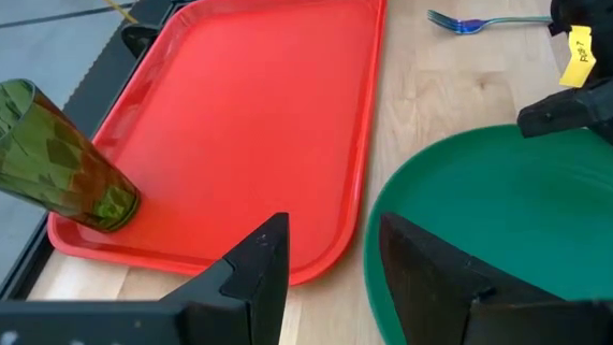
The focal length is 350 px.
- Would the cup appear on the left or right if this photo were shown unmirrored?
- left
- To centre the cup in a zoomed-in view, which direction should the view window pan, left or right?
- left
